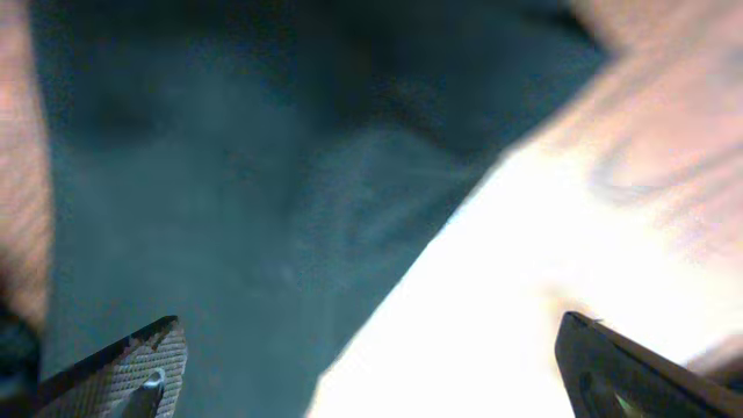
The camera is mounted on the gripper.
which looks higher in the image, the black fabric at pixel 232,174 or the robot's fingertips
In the image, the black fabric at pixel 232,174 appears higher than the robot's fingertips.
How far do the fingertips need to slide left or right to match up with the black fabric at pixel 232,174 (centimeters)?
That's 5.7 cm left.
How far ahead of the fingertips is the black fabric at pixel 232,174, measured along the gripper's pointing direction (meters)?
0.077 m ahead.
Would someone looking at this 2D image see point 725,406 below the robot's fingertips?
Yes.
